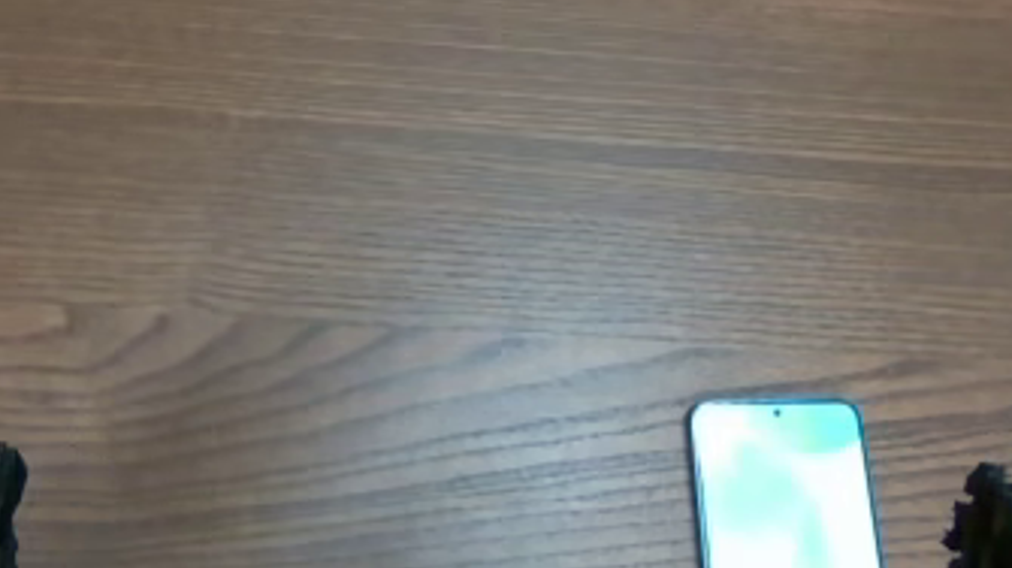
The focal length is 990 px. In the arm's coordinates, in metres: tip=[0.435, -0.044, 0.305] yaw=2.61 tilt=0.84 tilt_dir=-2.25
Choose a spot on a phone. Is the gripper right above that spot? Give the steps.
Phone: at (786, 509)
Going straight down, the gripper lands at: (366, 546)
Gap right in the image ≈ 0.169 m
Gap up in the image ≈ 0.016 m
Image right, in the arm's axes = (cos(yaw), sin(yaw)) = (cos(2.61), sin(2.61)) = (-0.862, 0.507)
Image up, in the arm's axes = (-sin(yaw), cos(yaw)) = (-0.507, -0.862)
Move = gap right × image right + gap up × image up = 0.169 × (-0.862, 0.507) + 0.016 × (-0.507, -0.862) = (-0.154, 0.072) m
Target = tip + move = (0.435, -0.044) + (-0.154, 0.072) = (0.281, 0.028) m
Distance to move = √((-0.154)² + 0.072²) = 0.170 m
Lined up (within 0.02 m)? 0.170 ≥ 0.02, so no
